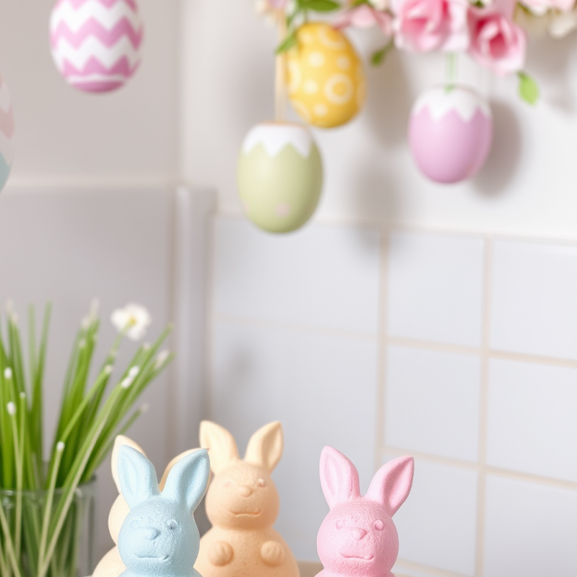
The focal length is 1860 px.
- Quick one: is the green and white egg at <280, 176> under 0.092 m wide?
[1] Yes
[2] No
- 1
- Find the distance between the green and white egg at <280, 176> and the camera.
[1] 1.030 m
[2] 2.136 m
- 1
